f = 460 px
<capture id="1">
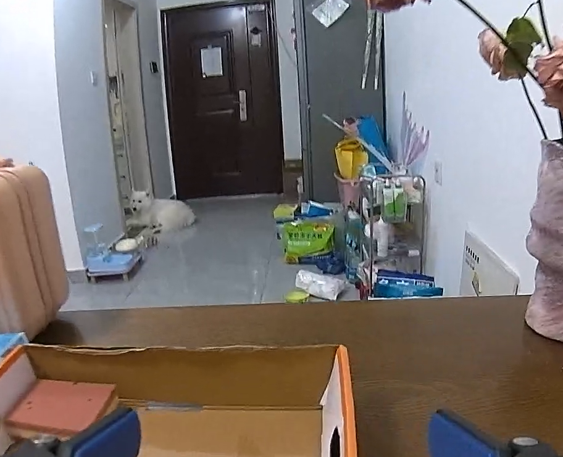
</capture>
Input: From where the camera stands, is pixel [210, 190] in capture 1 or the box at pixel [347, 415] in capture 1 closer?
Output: The box at pixel [347, 415] in capture 1.
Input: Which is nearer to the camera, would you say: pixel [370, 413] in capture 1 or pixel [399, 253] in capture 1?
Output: Pixel [370, 413] in capture 1 is nearer.
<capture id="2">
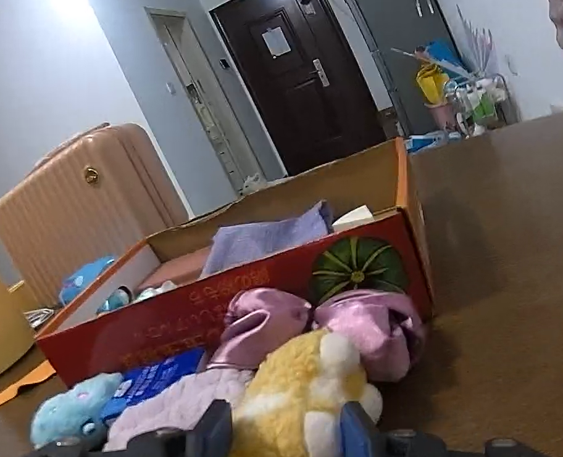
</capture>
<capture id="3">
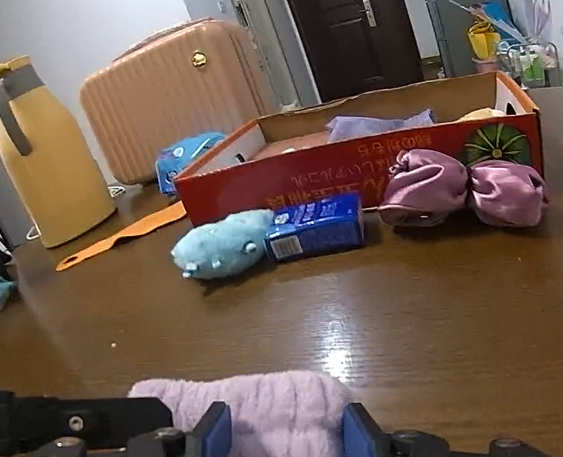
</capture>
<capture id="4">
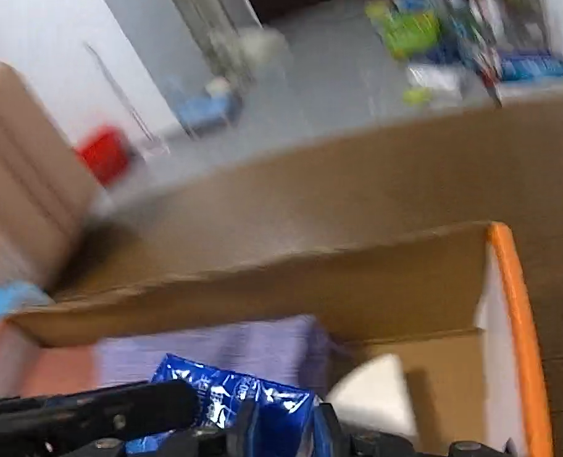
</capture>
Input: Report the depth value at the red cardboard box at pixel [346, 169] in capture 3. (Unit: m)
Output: 0.37 m from the camera.
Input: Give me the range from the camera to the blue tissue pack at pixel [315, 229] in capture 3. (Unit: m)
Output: The camera is 0.34 m from the blue tissue pack at pixel [315, 229] in capture 3.
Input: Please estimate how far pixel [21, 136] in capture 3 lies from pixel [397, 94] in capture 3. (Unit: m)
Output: approx 0.51 m
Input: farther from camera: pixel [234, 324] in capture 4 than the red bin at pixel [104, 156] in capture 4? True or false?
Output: false
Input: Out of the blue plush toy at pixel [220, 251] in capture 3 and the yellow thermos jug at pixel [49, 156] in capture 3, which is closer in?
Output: The blue plush toy is closest.
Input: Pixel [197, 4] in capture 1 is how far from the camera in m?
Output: That's 4.29 m.
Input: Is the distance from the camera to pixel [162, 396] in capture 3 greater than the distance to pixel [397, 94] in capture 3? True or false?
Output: false
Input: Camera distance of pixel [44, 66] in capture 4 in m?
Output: 2.44 m, roughly.
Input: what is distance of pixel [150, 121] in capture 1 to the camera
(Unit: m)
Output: The camera is 4.21 m from pixel [150, 121] in capture 1.
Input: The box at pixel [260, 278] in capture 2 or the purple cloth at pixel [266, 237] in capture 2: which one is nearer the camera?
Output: Going with the box.
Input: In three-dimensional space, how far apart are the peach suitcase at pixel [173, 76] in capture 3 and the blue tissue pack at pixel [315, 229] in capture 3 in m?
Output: Best guess: 0.48 m.
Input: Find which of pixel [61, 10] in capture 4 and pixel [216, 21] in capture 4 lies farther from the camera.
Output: My answer is pixel [216, 21] in capture 4.
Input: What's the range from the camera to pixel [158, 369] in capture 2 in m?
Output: Somewhere near 0.30 m.
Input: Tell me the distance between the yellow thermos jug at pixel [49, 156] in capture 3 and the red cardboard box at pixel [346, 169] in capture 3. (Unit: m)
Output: About 0.47 m.
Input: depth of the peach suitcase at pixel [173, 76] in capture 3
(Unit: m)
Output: Maybe 0.70 m.
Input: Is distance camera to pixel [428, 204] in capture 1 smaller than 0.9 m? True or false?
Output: false
